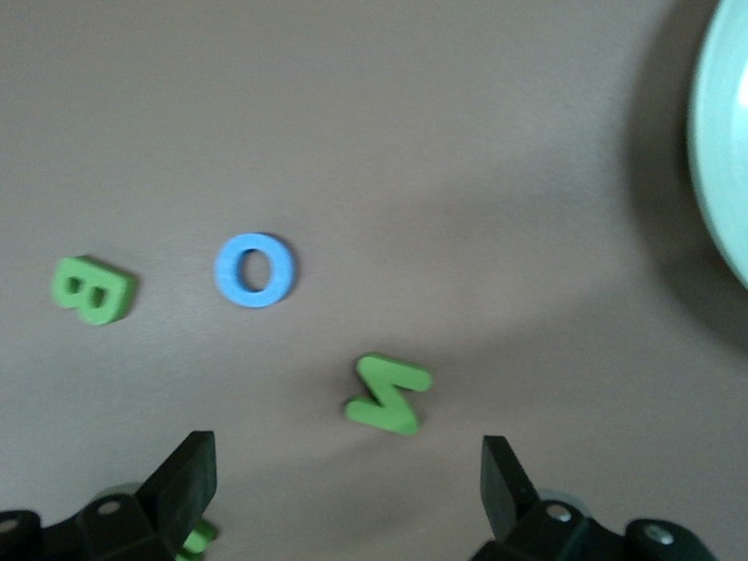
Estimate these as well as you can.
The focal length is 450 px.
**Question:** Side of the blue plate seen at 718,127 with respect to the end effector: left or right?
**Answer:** The answer is right.

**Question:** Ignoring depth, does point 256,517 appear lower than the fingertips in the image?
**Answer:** Yes.

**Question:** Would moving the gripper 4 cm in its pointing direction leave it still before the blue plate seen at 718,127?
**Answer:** no

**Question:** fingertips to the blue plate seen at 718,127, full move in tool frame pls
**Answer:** It's 13.9 cm right, 12.1 cm up and 1.6 cm forward.

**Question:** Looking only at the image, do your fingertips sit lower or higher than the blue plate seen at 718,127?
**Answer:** The fingertips are lower in the image.

